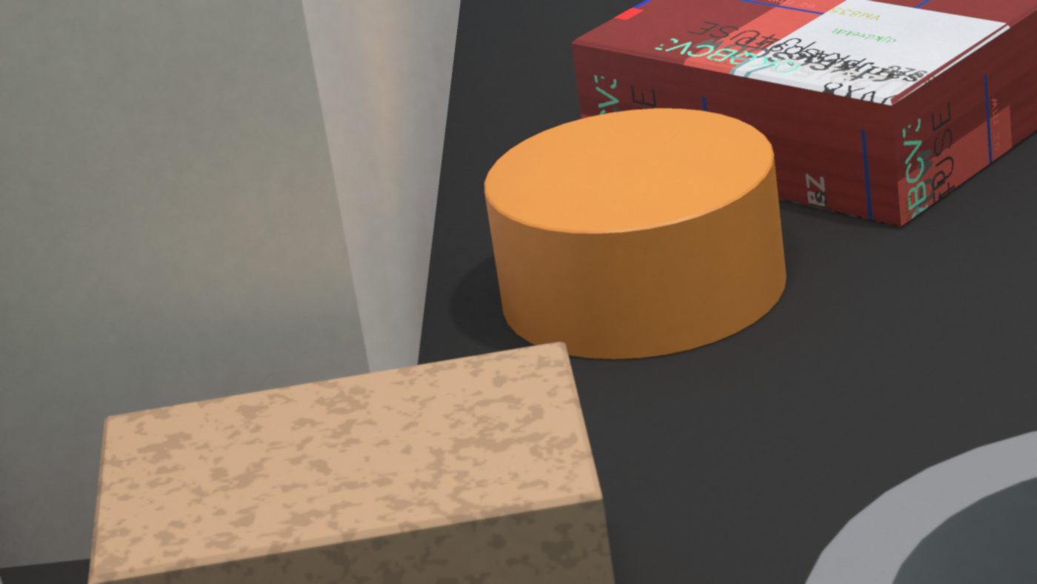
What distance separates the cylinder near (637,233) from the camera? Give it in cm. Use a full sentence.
The distance from the camera to the cylinder near (637,233) comes out to 45.9 cm.
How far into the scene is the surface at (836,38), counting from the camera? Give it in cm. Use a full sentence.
The surface at (836,38) has a depth from the camera of 52.2 cm.
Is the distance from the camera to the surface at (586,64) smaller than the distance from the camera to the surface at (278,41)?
no
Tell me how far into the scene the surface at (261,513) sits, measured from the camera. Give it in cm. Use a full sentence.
The photo places the surface at (261,513) at a depth of 36.6 cm.
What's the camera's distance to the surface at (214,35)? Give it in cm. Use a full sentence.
Measured from the camera, the surface at (214,35) is 39.3 cm away.
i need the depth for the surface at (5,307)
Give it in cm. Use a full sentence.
The estimated depth of the surface at (5,307) from the camera is 41.5 cm.
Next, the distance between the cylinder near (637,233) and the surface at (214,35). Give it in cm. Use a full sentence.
In the real scene, the cylinder near (637,233) and the surface at (214,35) are separated by 9.8 cm, point to point.
